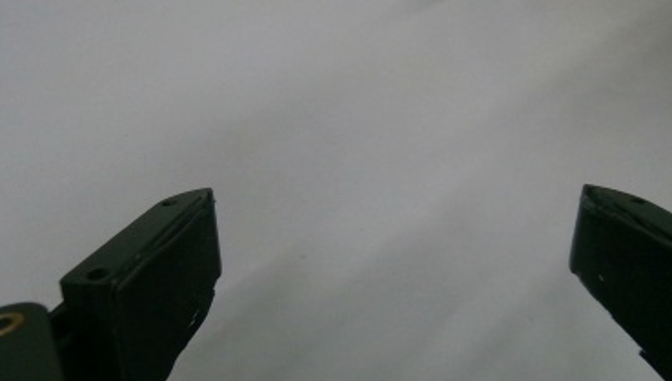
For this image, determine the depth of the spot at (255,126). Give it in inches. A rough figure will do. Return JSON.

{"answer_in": 6}

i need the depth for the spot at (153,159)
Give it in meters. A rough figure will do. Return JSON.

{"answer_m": 0.15}

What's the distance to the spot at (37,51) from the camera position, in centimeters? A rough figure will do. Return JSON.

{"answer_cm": 18}

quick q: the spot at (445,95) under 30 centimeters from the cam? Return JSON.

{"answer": true}

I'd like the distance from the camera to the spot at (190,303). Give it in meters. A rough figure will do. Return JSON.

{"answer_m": 0.08}

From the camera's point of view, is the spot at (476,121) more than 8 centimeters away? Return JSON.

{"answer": true}

